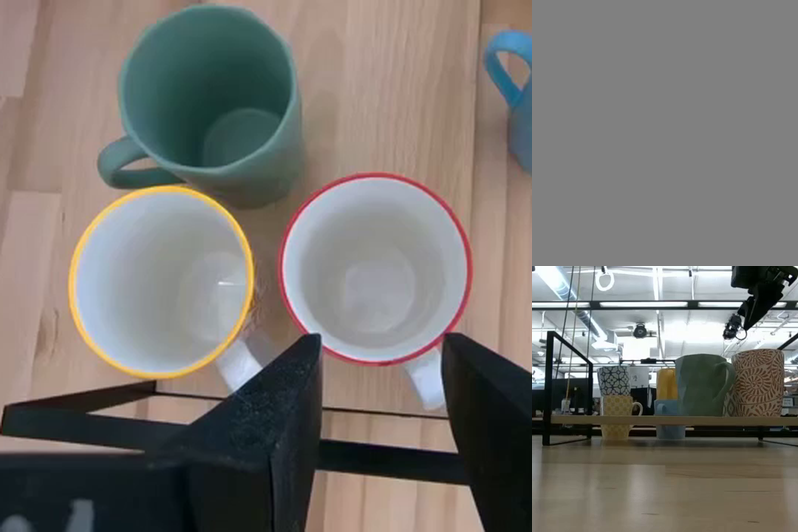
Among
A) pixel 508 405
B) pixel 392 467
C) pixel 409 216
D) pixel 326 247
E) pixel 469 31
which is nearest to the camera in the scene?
pixel 508 405

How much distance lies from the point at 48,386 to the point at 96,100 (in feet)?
0.74

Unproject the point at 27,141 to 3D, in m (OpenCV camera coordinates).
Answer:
(-0.188, -0.100, 0.419)

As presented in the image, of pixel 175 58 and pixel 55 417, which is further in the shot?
pixel 175 58

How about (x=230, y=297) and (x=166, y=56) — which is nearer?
(x=166, y=56)

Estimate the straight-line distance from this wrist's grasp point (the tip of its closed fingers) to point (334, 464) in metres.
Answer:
0.09

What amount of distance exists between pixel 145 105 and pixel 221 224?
3.29 inches

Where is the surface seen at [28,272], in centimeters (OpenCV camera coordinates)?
(-17.9, 0.5, 40.1)

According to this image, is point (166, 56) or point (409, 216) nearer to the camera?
point (409, 216)

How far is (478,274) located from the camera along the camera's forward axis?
1.096 ft

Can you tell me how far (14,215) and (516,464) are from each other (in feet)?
1.38

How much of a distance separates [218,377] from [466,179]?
0.22 m

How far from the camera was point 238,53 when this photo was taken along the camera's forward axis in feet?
0.91

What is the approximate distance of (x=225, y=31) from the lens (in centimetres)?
26.0

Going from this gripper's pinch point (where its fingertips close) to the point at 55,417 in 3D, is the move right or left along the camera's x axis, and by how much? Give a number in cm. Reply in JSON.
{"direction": "left", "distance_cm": 10.5}

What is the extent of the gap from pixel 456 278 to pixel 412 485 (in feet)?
0.63

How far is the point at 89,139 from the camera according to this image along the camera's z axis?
409mm

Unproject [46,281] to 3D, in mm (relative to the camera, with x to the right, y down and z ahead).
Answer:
(-165, 12, 397)

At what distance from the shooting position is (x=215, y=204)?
0.22 m

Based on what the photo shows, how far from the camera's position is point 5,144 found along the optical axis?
42.2cm

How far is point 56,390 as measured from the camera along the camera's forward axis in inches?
15.11

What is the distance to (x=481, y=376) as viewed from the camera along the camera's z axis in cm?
7.8

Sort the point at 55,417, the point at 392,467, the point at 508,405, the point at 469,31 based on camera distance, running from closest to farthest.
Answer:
the point at 508,405 → the point at 392,467 → the point at 55,417 → the point at 469,31

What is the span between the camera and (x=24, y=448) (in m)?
0.38

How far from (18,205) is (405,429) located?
13.49 inches

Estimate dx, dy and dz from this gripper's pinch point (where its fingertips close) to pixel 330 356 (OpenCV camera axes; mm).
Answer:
(19, 46, 235)

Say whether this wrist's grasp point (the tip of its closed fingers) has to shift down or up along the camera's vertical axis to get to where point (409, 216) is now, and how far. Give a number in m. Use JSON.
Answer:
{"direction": "up", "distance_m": 0.042}
